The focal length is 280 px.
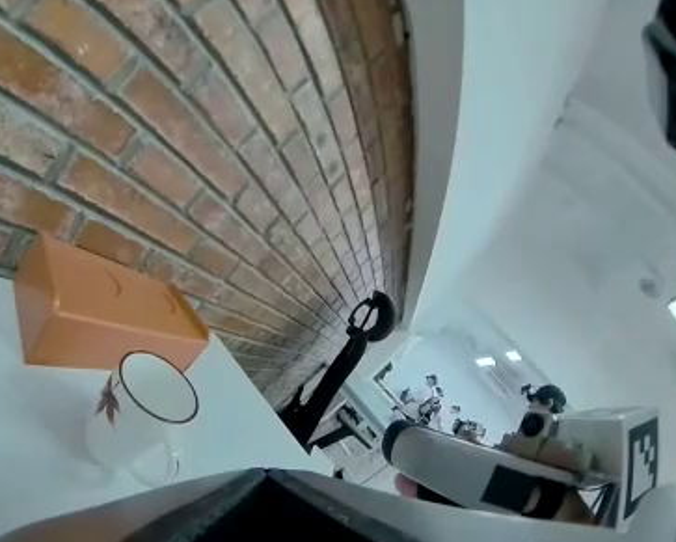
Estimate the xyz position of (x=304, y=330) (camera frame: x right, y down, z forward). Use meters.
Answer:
(-0.125, 0.229, 1.077)

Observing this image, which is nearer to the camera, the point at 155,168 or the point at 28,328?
the point at 28,328

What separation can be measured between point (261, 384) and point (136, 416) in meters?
1.085

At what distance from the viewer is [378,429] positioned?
4.938 feet

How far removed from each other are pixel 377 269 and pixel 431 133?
0.677 m

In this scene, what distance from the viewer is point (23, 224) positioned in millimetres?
195

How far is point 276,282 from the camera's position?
2.298ft

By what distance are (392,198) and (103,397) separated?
88.1cm

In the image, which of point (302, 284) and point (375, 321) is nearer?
point (302, 284)

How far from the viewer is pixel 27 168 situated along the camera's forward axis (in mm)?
178

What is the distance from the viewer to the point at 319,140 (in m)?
0.517

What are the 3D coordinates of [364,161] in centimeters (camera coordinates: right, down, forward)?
(6.5, -25.1, 66.5)

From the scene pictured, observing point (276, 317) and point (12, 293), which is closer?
point (12, 293)

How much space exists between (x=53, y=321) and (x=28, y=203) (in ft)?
0.499

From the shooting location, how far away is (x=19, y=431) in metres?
0.101

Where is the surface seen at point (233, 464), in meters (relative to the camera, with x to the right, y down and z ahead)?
(-0.126, 0.252, 0.292)

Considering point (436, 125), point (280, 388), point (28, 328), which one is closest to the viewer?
point (28, 328)

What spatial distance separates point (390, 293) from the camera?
68.09 inches

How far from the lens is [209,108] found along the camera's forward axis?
0.323 meters

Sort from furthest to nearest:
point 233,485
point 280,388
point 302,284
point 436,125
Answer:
point 280,388 → point 302,284 → point 436,125 → point 233,485

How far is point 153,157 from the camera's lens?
29.8cm

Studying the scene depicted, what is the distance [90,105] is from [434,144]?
65.9cm

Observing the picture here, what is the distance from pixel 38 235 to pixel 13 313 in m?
0.095
